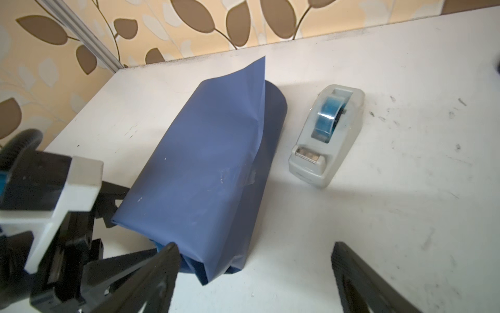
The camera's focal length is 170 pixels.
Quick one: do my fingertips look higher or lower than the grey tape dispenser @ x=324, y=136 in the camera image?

lower

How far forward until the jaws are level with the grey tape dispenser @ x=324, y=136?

12.9 cm

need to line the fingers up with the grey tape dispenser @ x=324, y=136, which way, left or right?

right

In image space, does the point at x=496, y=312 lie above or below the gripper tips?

below

